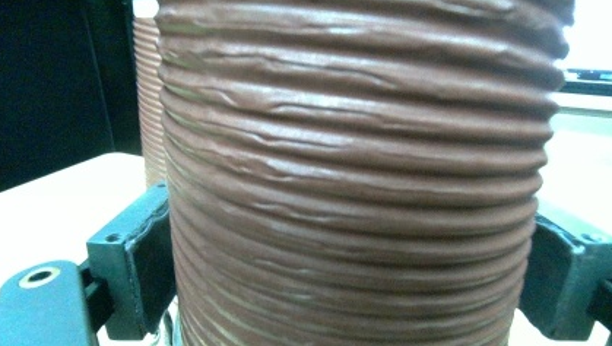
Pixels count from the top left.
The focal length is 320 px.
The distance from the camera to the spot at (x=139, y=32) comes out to 160 mm.
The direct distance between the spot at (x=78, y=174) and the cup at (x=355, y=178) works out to 667 mm.
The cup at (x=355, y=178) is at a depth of 46 mm.
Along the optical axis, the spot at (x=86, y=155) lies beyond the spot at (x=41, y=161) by 173 mm.
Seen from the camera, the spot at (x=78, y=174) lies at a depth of 567 mm.
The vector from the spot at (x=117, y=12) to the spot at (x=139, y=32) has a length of 1406 mm.
